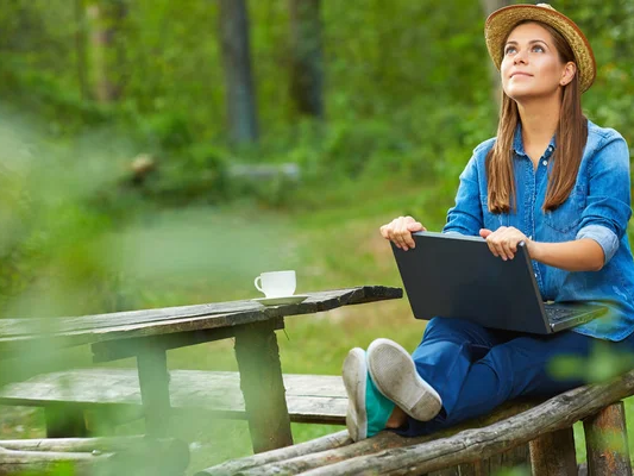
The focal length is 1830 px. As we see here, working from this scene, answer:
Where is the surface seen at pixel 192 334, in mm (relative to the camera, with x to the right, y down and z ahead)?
(-405, 314, 5923)

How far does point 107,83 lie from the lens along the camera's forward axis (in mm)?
34892

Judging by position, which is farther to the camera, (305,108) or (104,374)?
(305,108)

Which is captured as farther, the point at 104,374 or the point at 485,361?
the point at 104,374

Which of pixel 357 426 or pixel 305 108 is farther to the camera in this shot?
pixel 305 108

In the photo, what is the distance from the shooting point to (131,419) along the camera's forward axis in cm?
582

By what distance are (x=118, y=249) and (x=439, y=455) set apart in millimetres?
1633

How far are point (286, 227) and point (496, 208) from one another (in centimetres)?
1768

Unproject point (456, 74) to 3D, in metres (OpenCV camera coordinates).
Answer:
(2.96, -3.48, 38.82)

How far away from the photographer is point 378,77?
43019 mm

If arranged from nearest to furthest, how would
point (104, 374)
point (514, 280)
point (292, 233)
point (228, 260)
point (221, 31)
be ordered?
point (228, 260)
point (514, 280)
point (104, 374)
point (292, 233)
point (221, 31)

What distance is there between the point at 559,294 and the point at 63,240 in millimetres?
3143

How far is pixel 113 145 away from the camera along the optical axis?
77.5 ft

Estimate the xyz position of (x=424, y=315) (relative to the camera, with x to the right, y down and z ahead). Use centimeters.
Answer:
(35, 25, 592)

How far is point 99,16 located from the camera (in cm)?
3386

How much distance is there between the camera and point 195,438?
8639 millimetres

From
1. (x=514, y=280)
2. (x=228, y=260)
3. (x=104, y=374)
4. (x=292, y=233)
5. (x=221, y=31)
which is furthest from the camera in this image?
(x=221, y=31)

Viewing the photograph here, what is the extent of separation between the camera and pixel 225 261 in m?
4.42

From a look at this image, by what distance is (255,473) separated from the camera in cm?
435

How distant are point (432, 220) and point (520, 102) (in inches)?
499

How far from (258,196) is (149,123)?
2151 millimetres

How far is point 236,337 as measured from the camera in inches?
249

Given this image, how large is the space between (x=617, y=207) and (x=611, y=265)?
9.8 inches
